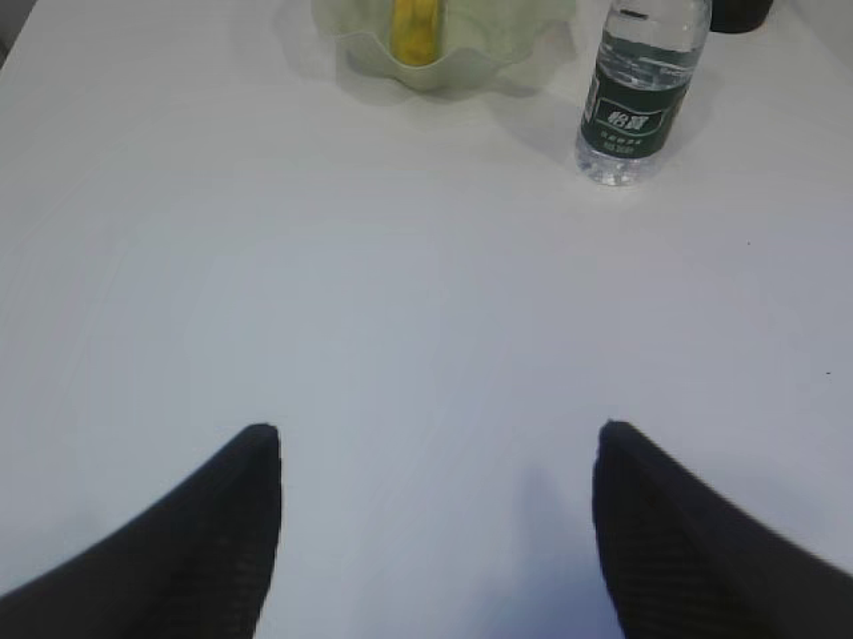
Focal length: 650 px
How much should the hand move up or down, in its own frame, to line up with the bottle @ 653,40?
up by 74mm
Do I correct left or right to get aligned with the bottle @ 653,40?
right
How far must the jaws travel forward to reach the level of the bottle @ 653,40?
approx. 304mm
